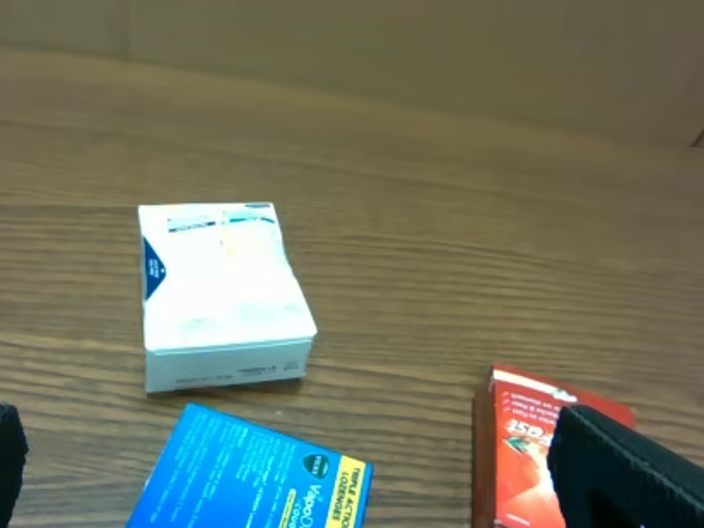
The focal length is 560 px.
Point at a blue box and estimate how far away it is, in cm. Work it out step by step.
Location: (252, 486)
Endpoints: (152, 474), (373, 474)
Apparent size = 373 - 152 = 221 px
Physical size ≈ 8.6 cm
Depth = focal length * physical size / apparent size = 560 * 8.6 / 221 = 21.8 cm
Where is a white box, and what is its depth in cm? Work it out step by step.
Location: (228, 322)
Endpoints: (144, 298), (301, 292)
Apparent size = sqrt((301 - 144)^2 + (298 - 292)^2) = 157 px
Physical size ≈ 7.7 cm
Depth = focal length * physical size / apparent size = 560 * 7.7 / 157 = 27.5 cm
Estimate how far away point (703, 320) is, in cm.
38.6
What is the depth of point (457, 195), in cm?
46.6
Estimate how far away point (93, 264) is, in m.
0.328
